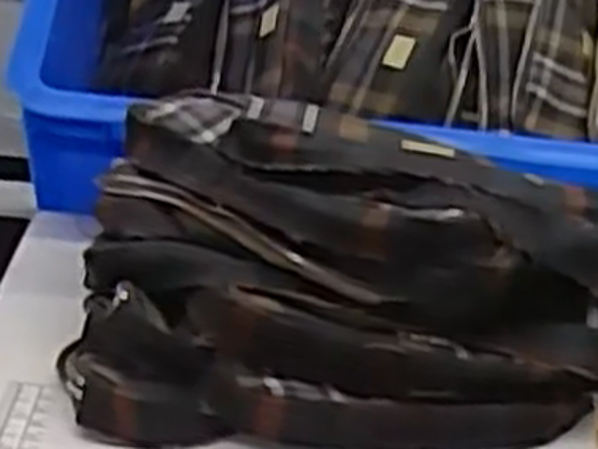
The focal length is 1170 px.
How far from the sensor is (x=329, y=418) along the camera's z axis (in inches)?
19.24

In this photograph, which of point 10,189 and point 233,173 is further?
point 10,189

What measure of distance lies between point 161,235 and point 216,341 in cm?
6.0

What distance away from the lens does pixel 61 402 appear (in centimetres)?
50.7

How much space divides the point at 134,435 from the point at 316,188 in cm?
13.2

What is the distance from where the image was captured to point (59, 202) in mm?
669

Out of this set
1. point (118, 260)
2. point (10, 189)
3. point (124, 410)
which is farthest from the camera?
point (10, 189)

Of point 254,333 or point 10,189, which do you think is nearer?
point 254,333

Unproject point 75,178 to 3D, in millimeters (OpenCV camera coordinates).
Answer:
(-123, -25, 655)

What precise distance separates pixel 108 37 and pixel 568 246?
1.405ft

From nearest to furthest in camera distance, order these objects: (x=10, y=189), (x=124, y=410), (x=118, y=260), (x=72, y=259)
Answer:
(x=124, y=410)
(x=118, y=260)
(x=72, y=259)
(x=10, y=189)

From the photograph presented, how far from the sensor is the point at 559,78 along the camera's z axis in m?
0.734

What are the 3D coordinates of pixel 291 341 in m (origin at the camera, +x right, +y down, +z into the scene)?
(-0.003, 0.050, 0.493)

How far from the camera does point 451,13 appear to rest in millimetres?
775

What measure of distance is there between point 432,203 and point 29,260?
231 mm

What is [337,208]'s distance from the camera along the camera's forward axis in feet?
1.667

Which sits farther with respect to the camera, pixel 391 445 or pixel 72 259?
pixel 72 259

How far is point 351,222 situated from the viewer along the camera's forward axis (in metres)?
0.502

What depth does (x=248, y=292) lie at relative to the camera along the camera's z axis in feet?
1.647

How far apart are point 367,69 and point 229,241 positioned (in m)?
0.267

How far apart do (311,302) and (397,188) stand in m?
0.062

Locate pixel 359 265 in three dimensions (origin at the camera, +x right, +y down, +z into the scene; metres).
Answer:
(0.026, 0.018, 0.505)

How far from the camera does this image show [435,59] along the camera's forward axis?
0.753m
